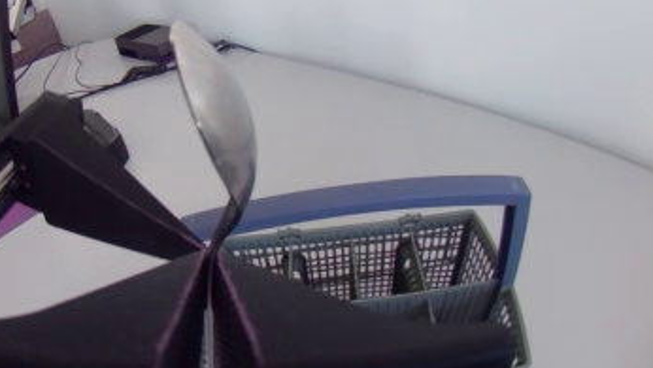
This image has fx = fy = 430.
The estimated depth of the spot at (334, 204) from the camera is 22.3 centimetres.
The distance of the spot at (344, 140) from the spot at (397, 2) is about 26.3 centimetres.
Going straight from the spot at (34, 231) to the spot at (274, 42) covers 64.8 centimetres.
